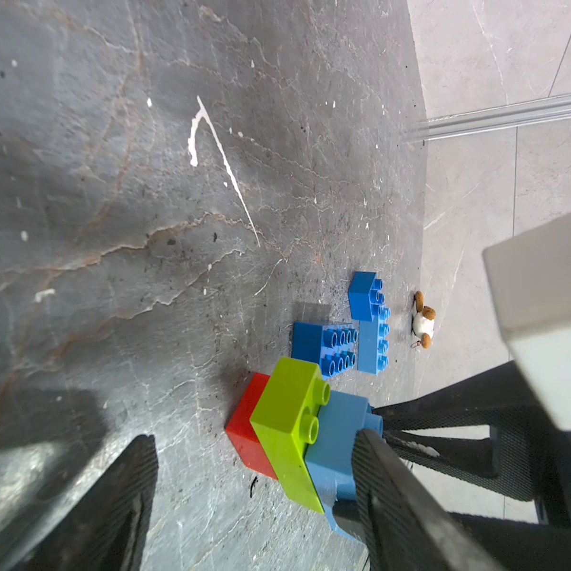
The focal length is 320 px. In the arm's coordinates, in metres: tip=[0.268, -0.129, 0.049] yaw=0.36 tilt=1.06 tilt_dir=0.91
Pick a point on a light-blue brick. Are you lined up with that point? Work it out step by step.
Light-blue brick: pixel (335, 446)
Spot straight below the gripper: (166, 421)
Offset right in the image ≈ 0.044 m
Offset up in the image ≈ -0.014 m
Image right, in the arm's axes = (cos(yaw), sin(yaw)) = (cos(0.36), sin(0.36)) = (0.936, 0.352)
Image up, in the arm's axes = (-sin(yaw), cos(yaw)) = (-0.352, 0.936)
Move = offset right × image right + offset up × image up = 0.044 × (0.936, 0.352) + (-0.014) × (-0.352, 0.936) = (0.046, 0.002) m
New position = tip + move = (0.268, -0.129) + (0.046, 0.002) = (0.314, -0.127) m
Distance to move = √(0.046² + 0.002²) = 0.046 m
Lined up (within 0.02 m)? 0.046 ≥ 0.02, so no
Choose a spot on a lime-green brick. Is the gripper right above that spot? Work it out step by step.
Lime-green brick: pixel (285, 424)
Spot straight below the gripper: (166, 421)
Offset right in the image ≈ 0.030 m
Offset up in the image ≈ -0.005 m
Image right, in the arm's axes = (cos(yaw), sin(yaw)) = (cos(0.36), sin(0.36)) = (0.936, 0.352)
Image up, in the arm's axes = (-sin(yaw), cos(yaw)) = (-0.352, 0.936)
Move = offset right × image right + offset up × image up = 0.030 × (0.936, 0.352) + (-0.005) × (-0.352, 0.936) = (0.030, 0.006) m
New position = tip + move = (0.268, -0.129) + (0.030, 0.006) = (0.298, -0.123) m
Distance to move = √(0.030² + 0.006²) = 0.031 m
Lined up (within 0.02 m)? 0.031 ≥ 0.02, so no
